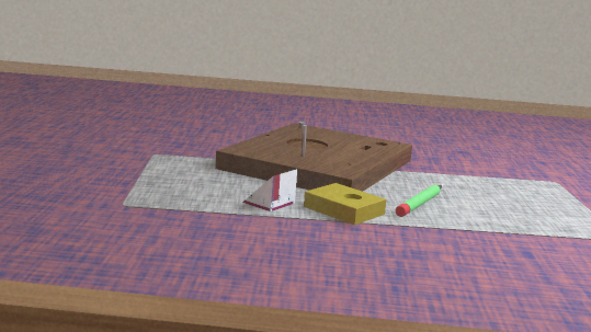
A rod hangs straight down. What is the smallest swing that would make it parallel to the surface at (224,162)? 0 deg
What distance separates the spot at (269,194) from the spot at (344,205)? 7.9 cm
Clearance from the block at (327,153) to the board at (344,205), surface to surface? 0.6 cm
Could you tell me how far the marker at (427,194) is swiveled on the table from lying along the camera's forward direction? 29 deg
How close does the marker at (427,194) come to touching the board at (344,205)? 1.0 cm
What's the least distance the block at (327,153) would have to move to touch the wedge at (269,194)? 4.6 cm
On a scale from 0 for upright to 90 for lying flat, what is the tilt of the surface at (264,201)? 0 deg
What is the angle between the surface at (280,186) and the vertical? 0 deg
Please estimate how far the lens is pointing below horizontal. 16 deg
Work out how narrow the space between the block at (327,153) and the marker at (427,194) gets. 6.0 cm
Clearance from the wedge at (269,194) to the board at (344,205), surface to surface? 1.3 cm
